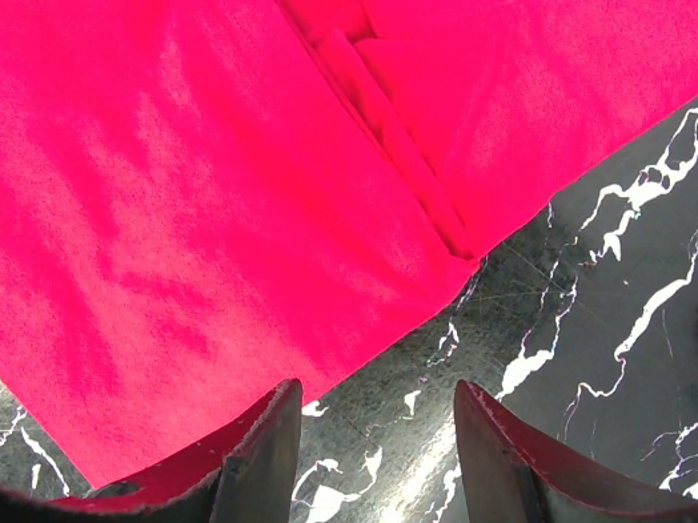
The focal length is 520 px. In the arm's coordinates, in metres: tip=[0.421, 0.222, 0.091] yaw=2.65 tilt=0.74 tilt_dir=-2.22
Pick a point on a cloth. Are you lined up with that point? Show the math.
Cloth: at (219, 198)
Spot straight below the gripper: (357, 354)
Gap right in the picture ≈ -0.050 m
Gap up in the picture ≈ 0.059 m
Picture right, in the arm's axes = (cos(yaw), sin(yaw)) = (cos(2.65), sin(2.65)) = (-0.882, 0.472)
Picture up, in the arm's axes = (-sin(yaw), cos(yaw)) = (-0.472, -0.882)
Move = gap right × picture right + gap up × picture up = -0.050 × (-0.882, 0.472) + 0.059 × (-0.472, -0.882) = (0.016, -0.076) m
Target = tip + move = (0.421, 0.222) + (0.016, -0.076) = (0.437, 0.146) m
Length of the move = √(0.016² + (-0.076)²) = 0.078 m
Lined up (within 0.02 m)? 0.078 ≥ 0.02, so no
